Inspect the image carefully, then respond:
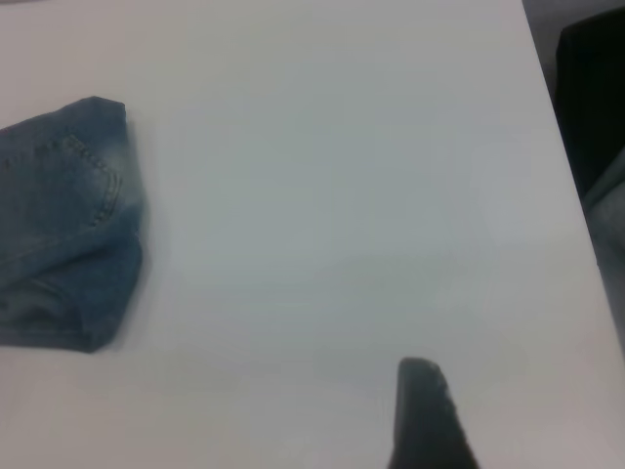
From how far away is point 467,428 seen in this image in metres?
0.373

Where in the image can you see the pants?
(68, 225)

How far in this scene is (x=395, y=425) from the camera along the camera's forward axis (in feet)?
1.245
